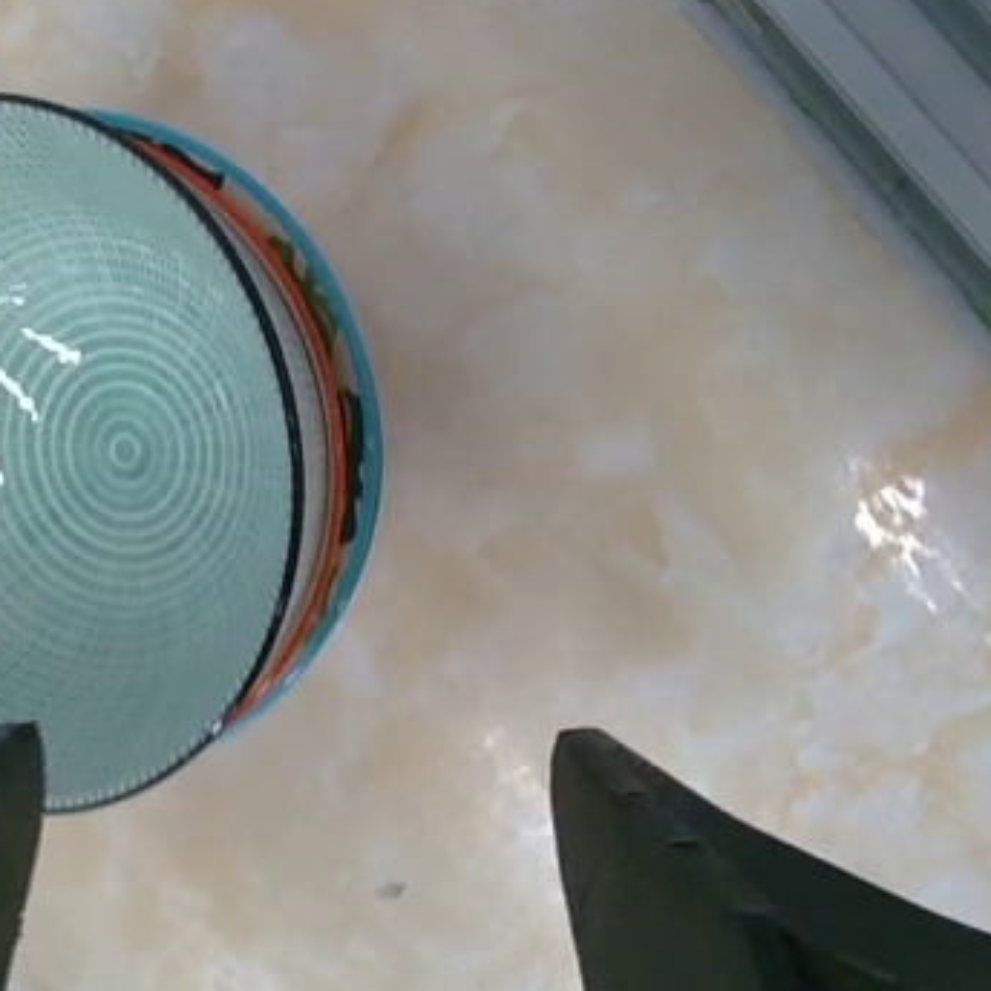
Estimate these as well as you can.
Question: Is the pale green bowl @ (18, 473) further left than the gripper is? Write 1 for yes and 0 for no.
Answer: 1

Question: How far forward is the pale green bowl, measured from the fingertips along where the gripper points in cm? Just the number.
Answer: 7.9

